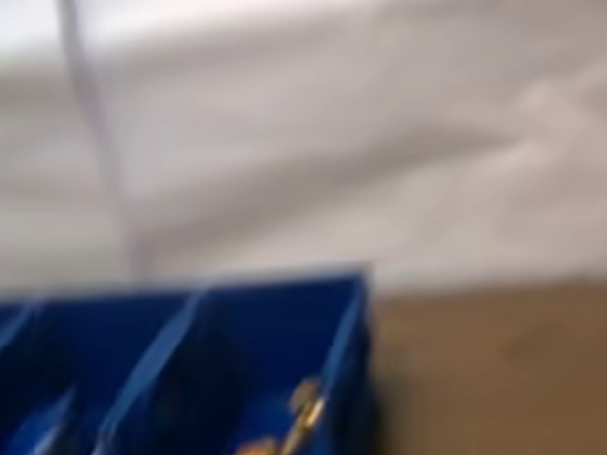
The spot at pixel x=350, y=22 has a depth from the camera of 57.4 cm.
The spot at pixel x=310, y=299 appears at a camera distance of 52.6 cm.
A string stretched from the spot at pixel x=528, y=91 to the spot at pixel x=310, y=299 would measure 20.1 cm.
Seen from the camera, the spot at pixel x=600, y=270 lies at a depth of 60.9 cm.
